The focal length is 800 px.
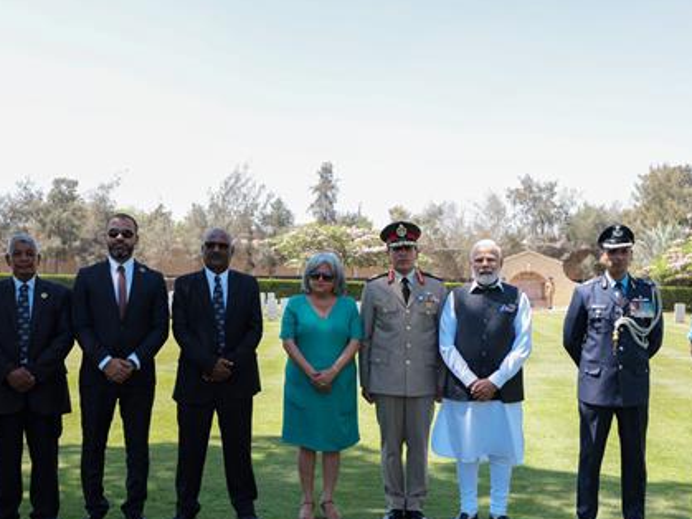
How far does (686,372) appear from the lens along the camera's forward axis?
15.3 metres

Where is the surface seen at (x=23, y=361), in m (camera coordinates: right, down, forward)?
(-2.24, 0.71, 5.46)

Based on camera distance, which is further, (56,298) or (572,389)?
(572,389)

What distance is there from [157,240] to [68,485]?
2312 inches

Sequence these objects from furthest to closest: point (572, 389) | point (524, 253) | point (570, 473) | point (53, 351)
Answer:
point (524, 253) > point (572, 389) > point (570, 473) > point (53, 351)

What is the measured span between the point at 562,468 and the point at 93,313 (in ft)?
15.5

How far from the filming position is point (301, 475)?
5754 millimetres

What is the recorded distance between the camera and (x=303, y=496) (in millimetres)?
6179

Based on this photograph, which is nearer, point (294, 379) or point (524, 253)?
point (294, 379)

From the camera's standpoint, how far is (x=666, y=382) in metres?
13.9

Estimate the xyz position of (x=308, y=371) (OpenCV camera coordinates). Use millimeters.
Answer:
(-273, 797, 5687)

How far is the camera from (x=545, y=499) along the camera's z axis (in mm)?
6568

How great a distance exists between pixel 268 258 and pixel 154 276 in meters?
58.5

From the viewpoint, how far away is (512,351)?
568 cm

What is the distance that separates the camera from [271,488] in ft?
22.2

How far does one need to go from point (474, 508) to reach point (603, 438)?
3.37ft

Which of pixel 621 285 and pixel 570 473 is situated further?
pixel 570 473

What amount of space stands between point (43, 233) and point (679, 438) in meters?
61.3

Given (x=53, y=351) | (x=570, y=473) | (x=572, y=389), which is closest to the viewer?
(x=53, y=351)

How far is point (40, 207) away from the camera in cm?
6466

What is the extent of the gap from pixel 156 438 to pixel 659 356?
1248 cm

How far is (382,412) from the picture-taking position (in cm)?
580

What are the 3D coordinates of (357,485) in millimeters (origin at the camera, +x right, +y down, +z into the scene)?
(99, 1975, 6962)
